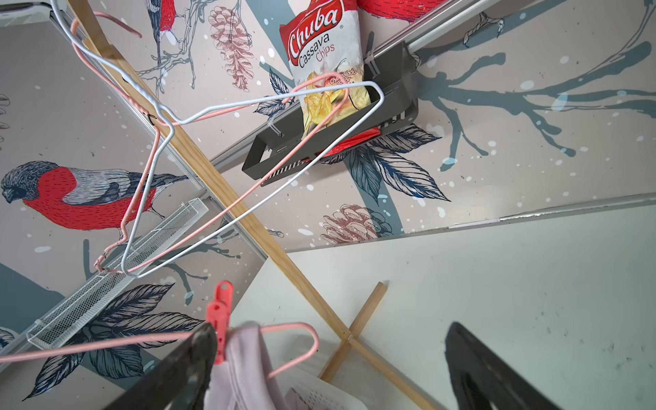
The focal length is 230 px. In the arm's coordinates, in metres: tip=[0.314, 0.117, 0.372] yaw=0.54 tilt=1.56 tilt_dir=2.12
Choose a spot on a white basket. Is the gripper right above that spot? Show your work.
White basket: at (319, 395)
Where the gripper would land: below the picture
Error right in the picture ≈ -0.164 m
Error up in the picture ≈ 0.126 m
Picture right, in the arm's axes = (cos(yaw), sin(yaw)) = (cos(0.54), sin(0.54)) = (0.858, 0.514)
Picture up, in the arm's axes = (-sin(yaw), cos(yaw)) = (-0.514, 0.858)
Move = error right × picture right + error up × picture up = -0.164 × (0.858, 0.514) + 0.126 × (-0.514, 0.858) = (-0.205, 0.024) m
New position = tip + move = (0.314, 0.117) + (-0.205, 0.024) = (0.109, 0.141) m
Distance to move = √((-0.205)² + 0.024²) = 0.206 m
Lined up (within 0.02 m)? 0.206 ≥ 0.02, so no
